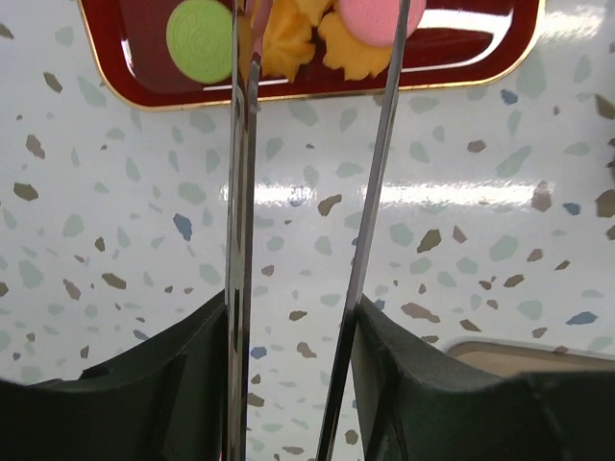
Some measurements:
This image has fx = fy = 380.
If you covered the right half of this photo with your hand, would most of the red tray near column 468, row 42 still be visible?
No.
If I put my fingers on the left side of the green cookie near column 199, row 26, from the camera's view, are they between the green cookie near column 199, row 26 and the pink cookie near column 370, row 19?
No.
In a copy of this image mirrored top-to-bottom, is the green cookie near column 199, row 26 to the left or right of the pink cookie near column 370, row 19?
Left.
